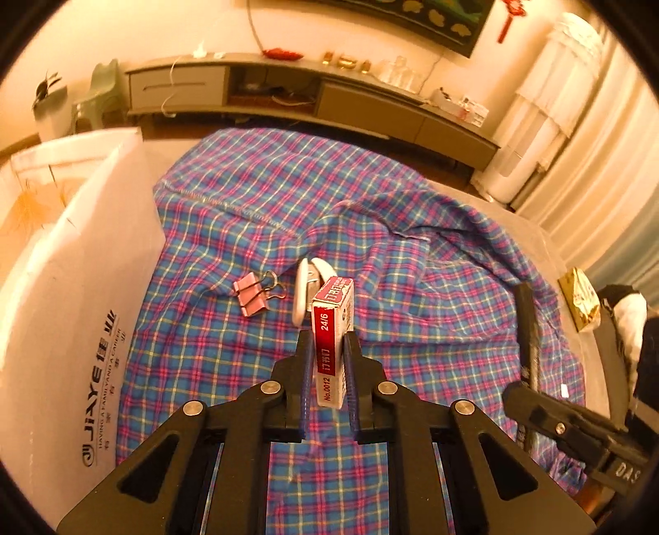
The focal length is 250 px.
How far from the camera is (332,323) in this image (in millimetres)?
115

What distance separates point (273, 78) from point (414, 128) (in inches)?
34.73

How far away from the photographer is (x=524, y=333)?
0.102m

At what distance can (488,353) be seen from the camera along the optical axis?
0.231 m

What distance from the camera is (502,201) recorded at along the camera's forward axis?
4.860ft

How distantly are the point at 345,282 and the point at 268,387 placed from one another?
7.3cm

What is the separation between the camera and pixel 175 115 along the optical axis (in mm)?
1018

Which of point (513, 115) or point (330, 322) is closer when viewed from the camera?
point (330, 322)

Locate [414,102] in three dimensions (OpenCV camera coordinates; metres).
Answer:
(0.470, -0.907, 1.065)

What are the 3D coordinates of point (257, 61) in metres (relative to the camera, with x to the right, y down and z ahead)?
(-0.333, -1.039, 0.890)

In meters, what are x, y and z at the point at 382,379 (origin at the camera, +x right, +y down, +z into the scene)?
(0.021, 0.039, 0.086)

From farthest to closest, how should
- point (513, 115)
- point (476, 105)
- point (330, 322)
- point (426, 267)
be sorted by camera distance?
point (476, 105) > point (513, 115) > point (426, 267) > point (330, 322)

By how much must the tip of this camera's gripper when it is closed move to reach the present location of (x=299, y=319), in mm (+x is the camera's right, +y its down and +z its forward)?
(-19, 0, 58)

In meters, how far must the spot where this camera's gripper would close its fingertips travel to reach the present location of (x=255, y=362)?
0.075

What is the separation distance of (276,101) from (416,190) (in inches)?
47.51

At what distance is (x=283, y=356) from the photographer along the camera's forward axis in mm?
183

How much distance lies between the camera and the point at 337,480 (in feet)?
0.446

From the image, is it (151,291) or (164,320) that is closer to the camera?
(164,320)

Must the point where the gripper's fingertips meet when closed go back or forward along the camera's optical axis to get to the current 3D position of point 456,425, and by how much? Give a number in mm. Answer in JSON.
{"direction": "back", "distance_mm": 72}

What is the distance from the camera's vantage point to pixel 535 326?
100 millimetres

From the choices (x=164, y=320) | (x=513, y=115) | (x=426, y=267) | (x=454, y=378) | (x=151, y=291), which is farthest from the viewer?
(x=513, y=115)

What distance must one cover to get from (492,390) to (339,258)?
0.704ft

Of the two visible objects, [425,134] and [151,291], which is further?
[425,134]

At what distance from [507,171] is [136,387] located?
194.6 centimetres

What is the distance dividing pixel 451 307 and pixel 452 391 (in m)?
0.096

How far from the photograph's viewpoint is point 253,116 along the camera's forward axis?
1280mm

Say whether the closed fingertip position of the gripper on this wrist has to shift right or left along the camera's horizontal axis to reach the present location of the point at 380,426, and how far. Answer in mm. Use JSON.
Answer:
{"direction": "right", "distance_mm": 17}
